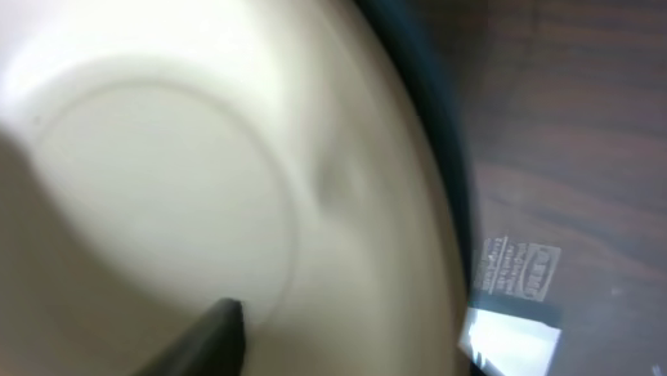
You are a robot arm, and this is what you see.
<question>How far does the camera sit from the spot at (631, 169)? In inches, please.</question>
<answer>Estimated at 5.6 inches.</answer>
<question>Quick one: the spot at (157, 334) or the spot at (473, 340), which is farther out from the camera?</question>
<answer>The spot at (473, 340) is the more distant one.</answer>
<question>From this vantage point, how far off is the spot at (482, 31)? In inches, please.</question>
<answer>Around 5.4 inches.</answer>
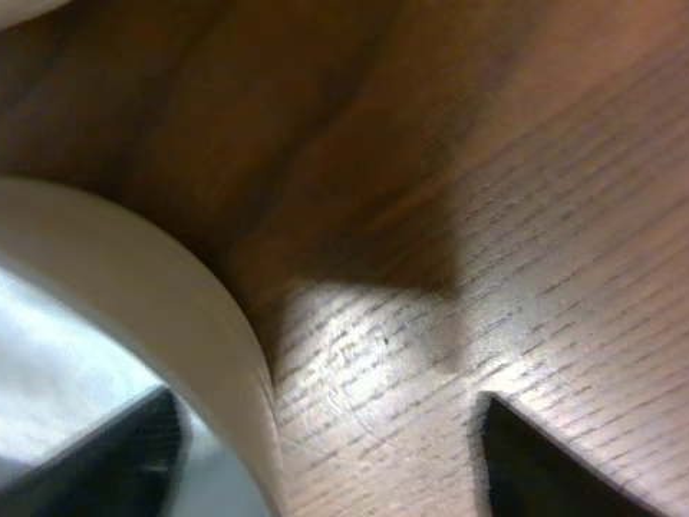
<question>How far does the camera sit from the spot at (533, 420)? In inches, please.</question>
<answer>Estimated at 4.3 inches.</answer>
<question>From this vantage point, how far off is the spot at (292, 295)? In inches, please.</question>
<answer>Around 3.9 inches.</answer>
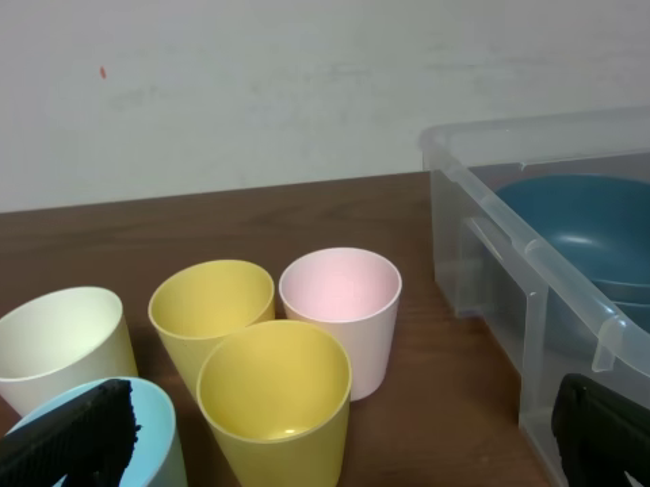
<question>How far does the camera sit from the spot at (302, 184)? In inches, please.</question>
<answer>Estimated at 24.1 inches.</answer>
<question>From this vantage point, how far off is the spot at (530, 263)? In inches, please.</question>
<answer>Around 8.6 inches.</answer>
